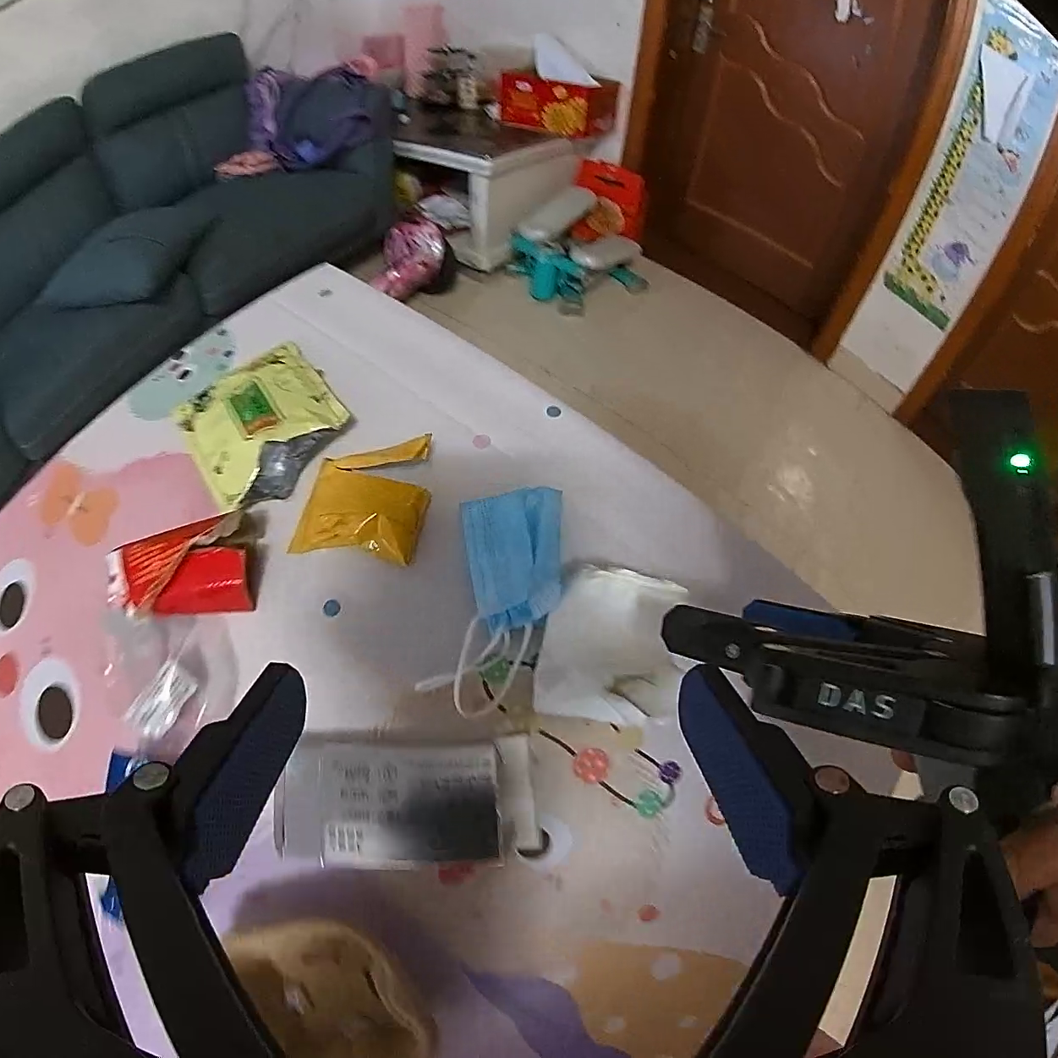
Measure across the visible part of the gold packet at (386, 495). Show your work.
Actual span ≈ 7.5 cm
Endpoints: (313, 487), (429, 500)
Span in pixels = √((429 - 313)² + (500 - 487)²) = 117 px
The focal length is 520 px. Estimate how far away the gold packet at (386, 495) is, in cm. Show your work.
Depth = focal length · actual span / span in pixels = 520 · 7.5 / 117 = 33.3 cm
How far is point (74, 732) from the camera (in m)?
0.245
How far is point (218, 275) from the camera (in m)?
1.048
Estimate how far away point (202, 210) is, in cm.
101.9
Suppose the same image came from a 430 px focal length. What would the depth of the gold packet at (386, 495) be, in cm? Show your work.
Depth = focal length · actual span / span in pixels = 430 · 7.5 / 117 = 27.6 cm
